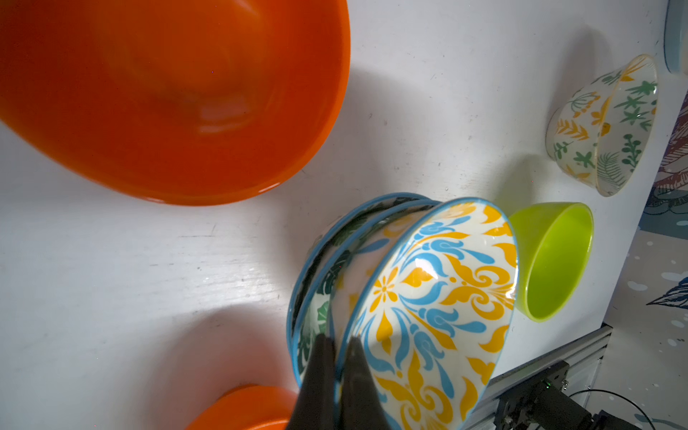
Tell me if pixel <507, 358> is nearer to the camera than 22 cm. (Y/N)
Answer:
N
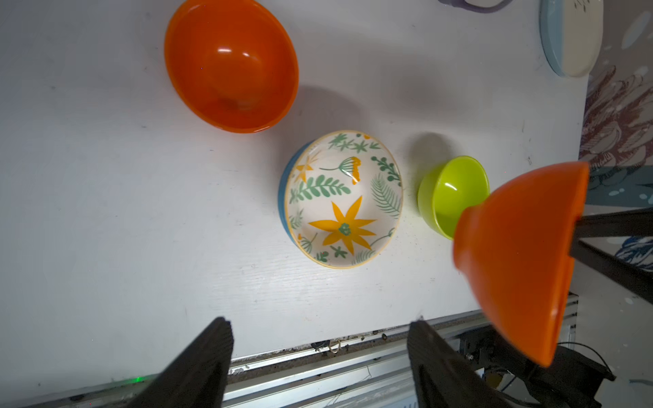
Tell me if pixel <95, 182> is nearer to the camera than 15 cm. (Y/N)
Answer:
N
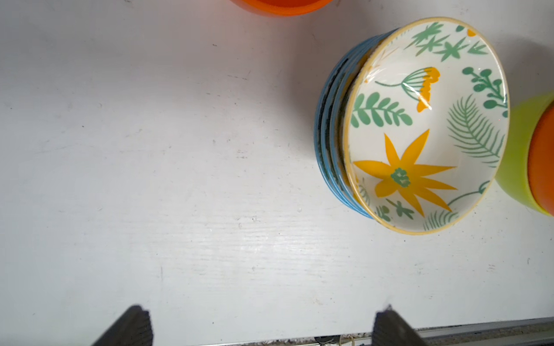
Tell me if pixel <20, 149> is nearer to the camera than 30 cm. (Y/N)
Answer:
Y
